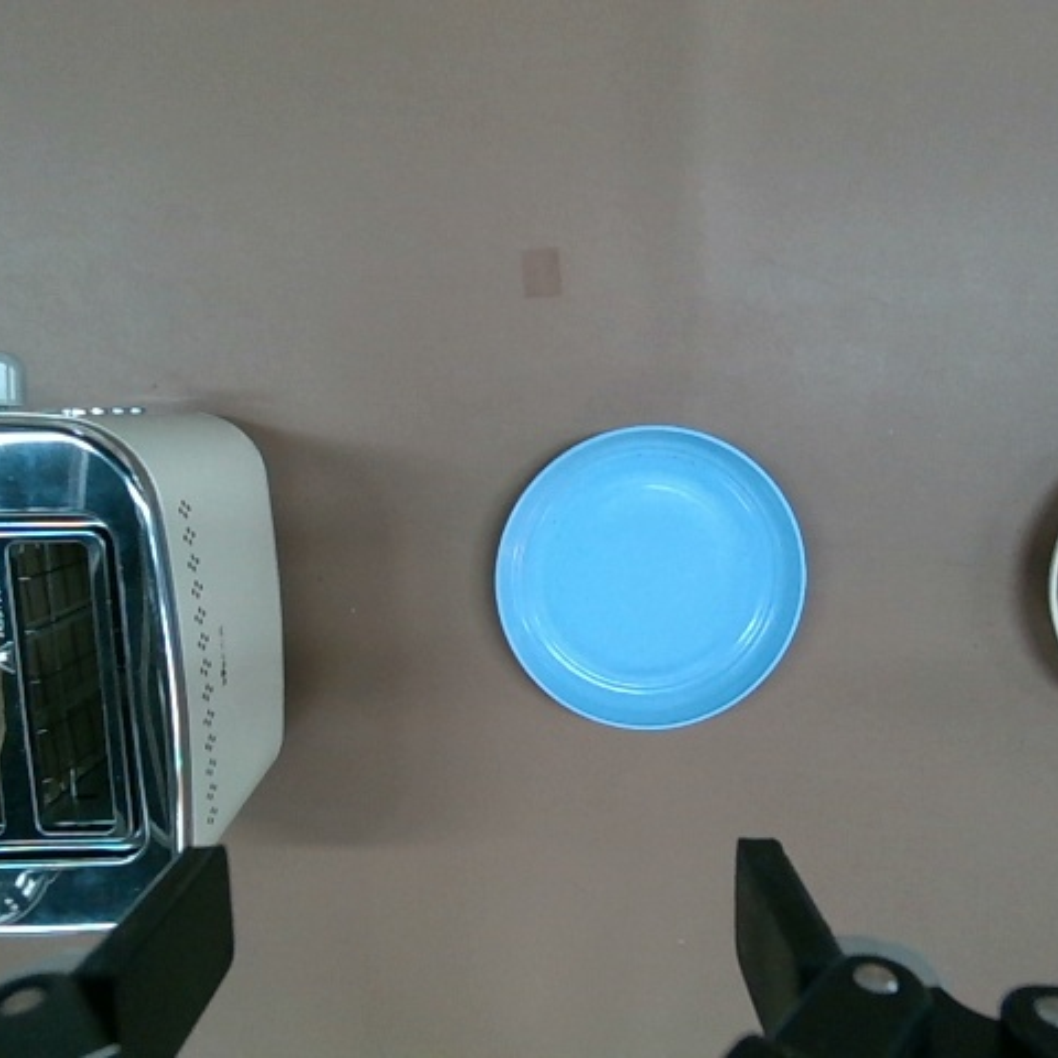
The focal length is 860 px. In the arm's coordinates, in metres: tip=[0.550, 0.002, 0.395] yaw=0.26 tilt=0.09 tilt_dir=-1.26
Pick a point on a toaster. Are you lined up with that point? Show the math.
Toaster: pixel (214, 620)
Spot straight below the gripper: (523, 531)
Offset right in the picture ≈ -0.155 m
Offset up in the picture ≈ -0.023 m
Picture right, in the arm's axes = (cos(yaw), sin(yaw)) = (cos(0.26), sin(0.26)) = (0.966, 0.257)
Picture up, in the arm's axes = (-sin(yaw), cos(yaw)) = (-0.257, 0.966)
Move = offset right × picture right + offset up × picture up = -0.155 × (0.966, 0.257) + (-0.023) × (-0.257, 0.966) = (-0.144, -0.062) m
New position = tip + move = (0.550, 0.002) + (-0.144, -0.062) = (0.406, -0.060) m
Distance to move = √((-0.144)² + (-0.062)²) = 0.157 m
Lined up (within 0.02 m)? 0.157 ≥ 0.02, so no
